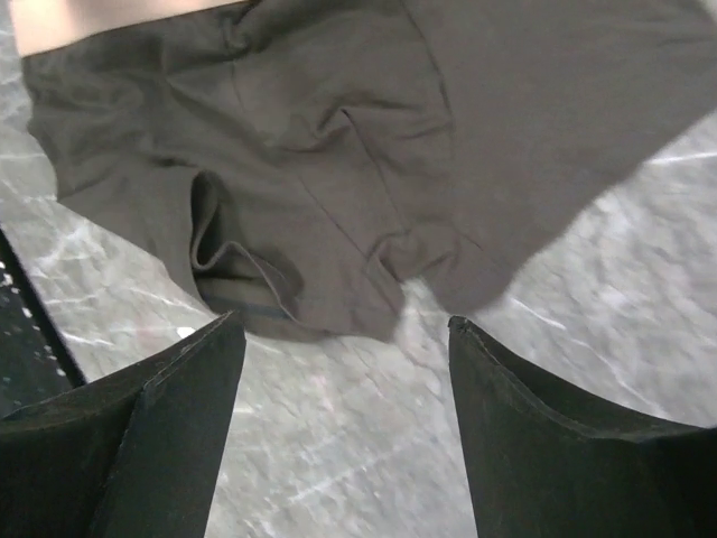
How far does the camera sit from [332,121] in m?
0.252

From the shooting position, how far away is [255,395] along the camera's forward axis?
0.927 feet

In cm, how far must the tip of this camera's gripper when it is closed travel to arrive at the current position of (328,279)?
11.8

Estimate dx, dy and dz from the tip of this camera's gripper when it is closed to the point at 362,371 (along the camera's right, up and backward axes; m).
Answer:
(0.007, -0.039, -0.124)

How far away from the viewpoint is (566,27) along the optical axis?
23.3 centimetres

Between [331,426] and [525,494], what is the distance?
8.42 inches

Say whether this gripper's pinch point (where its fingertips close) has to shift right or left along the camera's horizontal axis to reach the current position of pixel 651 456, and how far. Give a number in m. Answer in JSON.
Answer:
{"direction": "right", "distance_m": 0.032}

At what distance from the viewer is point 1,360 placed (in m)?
0.296

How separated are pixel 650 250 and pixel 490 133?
0.333 ft

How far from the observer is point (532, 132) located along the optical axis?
0.797ft

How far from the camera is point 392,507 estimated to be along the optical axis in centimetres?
28.5

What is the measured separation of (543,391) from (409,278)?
0.174 metres

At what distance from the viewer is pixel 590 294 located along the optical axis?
253 millimetres

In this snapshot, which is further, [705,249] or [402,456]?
[402,456]

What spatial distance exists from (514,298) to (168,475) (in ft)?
0.669

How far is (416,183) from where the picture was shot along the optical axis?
0.830ft

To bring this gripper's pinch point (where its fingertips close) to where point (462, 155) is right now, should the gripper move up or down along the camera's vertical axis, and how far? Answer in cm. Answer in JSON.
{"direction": "up", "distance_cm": 7.6}

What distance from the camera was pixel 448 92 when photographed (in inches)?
9.60

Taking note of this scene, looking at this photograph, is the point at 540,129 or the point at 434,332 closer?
the point at 540,129

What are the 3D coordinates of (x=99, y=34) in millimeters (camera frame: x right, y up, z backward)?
(-138, 125, -257)

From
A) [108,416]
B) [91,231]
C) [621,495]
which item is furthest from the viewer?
[91,231]

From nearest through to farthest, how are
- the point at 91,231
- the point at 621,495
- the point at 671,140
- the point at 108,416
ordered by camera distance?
the point at 621,495, the point at 108,416, the point at 671,140, the point at 91,231

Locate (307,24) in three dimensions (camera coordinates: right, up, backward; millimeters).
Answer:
(-26, 124, -244)

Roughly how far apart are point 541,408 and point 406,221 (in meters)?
0.184

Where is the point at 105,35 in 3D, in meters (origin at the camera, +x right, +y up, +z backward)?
(-0.134, 0.124, -0.256)
